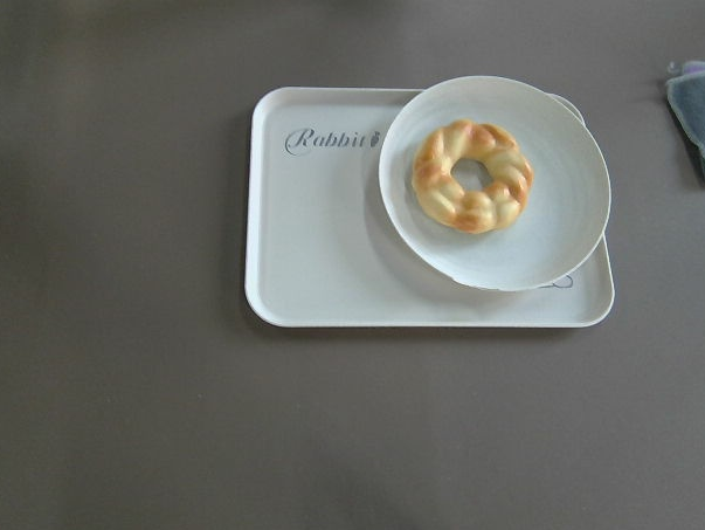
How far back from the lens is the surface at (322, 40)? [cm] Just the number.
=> 53.4
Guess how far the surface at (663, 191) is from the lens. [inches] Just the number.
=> 19.7
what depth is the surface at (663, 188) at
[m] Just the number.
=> 0.501
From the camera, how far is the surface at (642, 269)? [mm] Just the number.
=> 475
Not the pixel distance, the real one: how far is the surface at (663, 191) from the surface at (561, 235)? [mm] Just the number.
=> 117
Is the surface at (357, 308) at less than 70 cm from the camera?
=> yes
